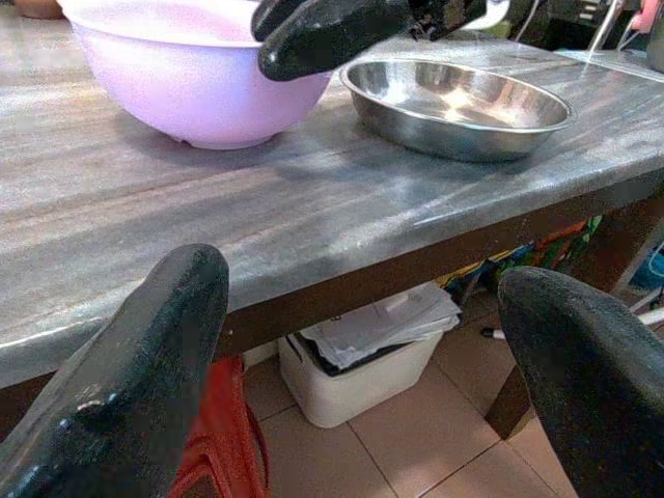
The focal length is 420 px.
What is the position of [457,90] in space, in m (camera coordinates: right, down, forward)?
(0.094, -0.121, 0.324)

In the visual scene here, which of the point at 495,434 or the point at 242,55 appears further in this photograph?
the point at 495,434

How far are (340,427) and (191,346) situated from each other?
2.949ft

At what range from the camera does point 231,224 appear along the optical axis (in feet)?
0.609

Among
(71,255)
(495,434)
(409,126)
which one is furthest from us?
(495,434)

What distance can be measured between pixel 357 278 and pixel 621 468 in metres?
0.146

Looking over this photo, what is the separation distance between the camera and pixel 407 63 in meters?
0.329

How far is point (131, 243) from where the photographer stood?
0.552 feet

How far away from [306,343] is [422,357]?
285mm

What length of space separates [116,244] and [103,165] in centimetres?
7.2

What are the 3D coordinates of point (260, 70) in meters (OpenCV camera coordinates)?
(-0.032, -0.076, 0.179)

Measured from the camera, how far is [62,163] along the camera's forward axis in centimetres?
21.3

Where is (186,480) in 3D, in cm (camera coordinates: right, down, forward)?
(-14.8, 23.2, 41.4)

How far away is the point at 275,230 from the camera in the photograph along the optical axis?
0.610 ft

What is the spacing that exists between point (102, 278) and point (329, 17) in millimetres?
129

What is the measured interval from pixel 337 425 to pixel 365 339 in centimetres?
26.4

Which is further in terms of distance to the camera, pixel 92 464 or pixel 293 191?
pixel 293 191

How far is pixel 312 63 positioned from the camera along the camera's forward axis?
0.570 feet

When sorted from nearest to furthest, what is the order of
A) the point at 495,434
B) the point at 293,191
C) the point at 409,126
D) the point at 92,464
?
the point at 92,464 → the point at 293,191 → the point at 409,126 → the point at 495,434

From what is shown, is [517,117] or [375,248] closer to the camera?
[375,248]

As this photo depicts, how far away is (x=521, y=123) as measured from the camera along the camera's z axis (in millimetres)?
309

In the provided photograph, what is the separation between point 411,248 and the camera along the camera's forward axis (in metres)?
0.214

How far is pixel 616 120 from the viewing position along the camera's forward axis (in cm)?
37.8
